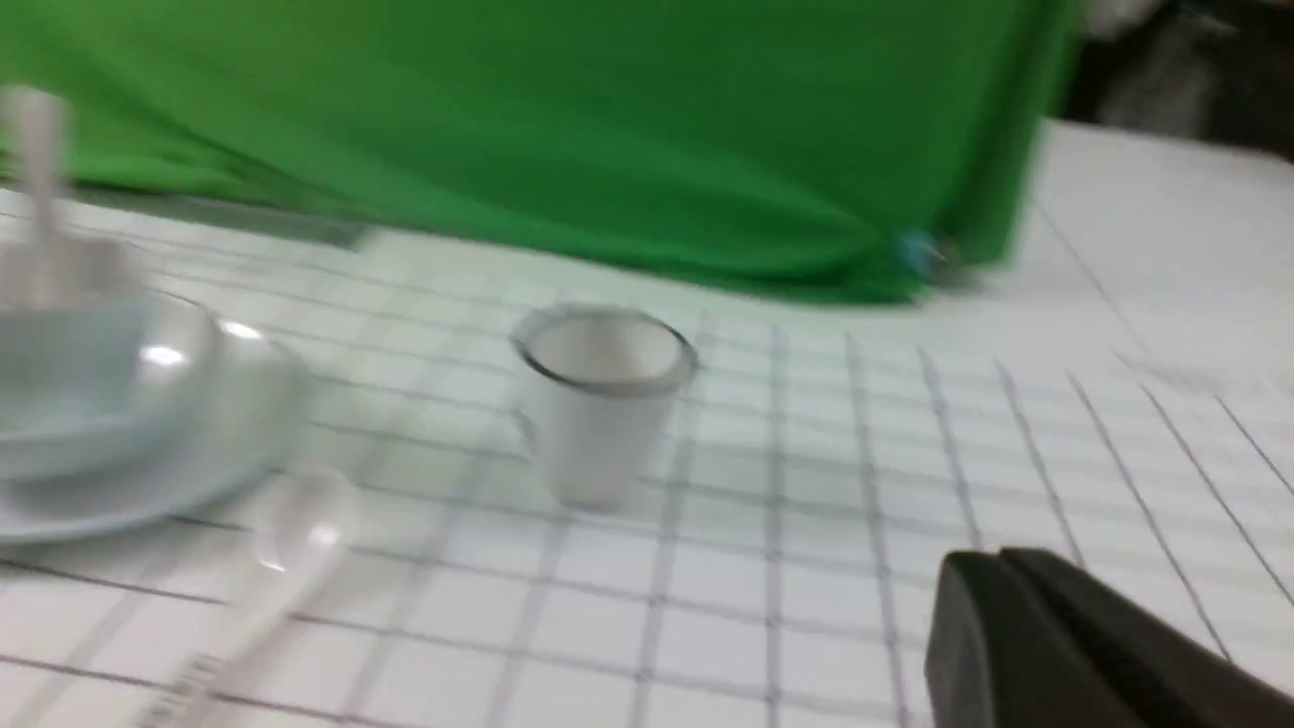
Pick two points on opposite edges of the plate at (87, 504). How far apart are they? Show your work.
Real size ~ 14.3 cm
Edges: (46, 541), (298, 358)
Apparent size = sqrt((298 - 46)**2 + (541 - 358)**2) = 311 px
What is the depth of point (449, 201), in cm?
66.2
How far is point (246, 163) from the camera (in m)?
0.66
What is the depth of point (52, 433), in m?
0.34
